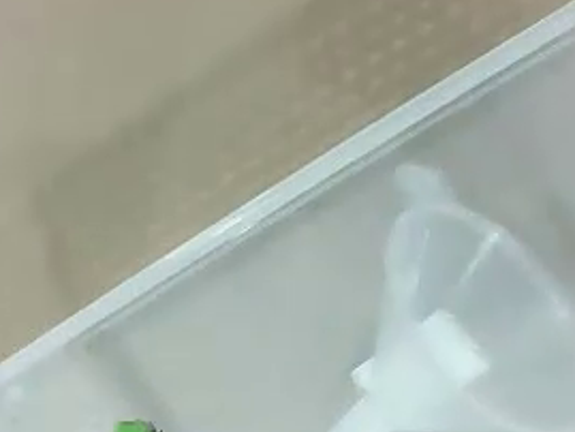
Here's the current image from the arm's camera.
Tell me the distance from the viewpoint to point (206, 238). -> 25.6 centimeters
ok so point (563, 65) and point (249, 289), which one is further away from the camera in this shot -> point (249, 289)
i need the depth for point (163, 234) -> 33.6 centimeters
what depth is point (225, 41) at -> 31.1 centimeters
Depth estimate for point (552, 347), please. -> 31.6 centimeters
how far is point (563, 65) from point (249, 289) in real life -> 16.2 centimeters
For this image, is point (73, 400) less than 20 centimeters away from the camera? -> no
